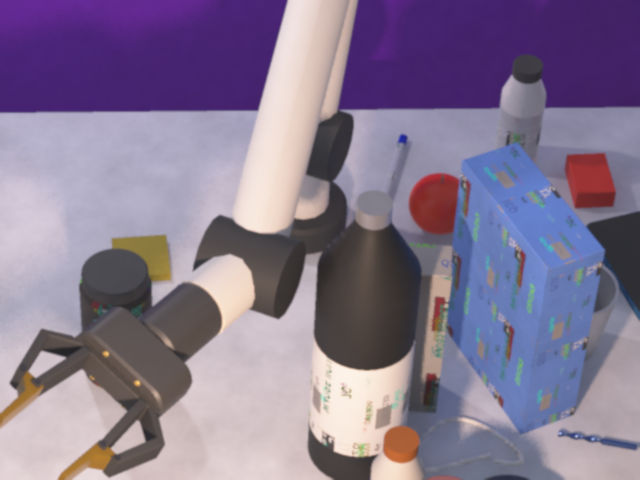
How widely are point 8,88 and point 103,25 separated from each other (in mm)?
145

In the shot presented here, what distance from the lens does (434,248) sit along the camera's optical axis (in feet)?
6.206

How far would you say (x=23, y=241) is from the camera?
7.005ft

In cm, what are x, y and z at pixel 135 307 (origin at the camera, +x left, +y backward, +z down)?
(16.5, -192.5, 6.0)

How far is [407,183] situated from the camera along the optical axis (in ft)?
7.266

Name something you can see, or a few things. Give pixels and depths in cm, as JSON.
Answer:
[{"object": "box", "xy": [521, 286], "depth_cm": 188.6}, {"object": "block", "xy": [590, 180], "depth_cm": 219.5}]

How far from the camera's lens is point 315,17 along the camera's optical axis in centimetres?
187.5

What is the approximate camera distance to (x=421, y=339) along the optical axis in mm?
1928

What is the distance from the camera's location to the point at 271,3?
2.400 metres

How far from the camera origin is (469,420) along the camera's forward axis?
6.527 ft

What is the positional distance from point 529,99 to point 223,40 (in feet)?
1.399

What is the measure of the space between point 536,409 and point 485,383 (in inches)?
2.87

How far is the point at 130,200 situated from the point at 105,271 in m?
0.263

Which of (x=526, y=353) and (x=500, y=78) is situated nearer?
(x=526, y=353)

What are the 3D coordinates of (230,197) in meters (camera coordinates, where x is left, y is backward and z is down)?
(0.091, -2.190, -0.043)

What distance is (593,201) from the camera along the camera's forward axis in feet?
7.192

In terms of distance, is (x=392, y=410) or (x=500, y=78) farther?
(x=500, y=78)

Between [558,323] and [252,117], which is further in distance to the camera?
[252,117]
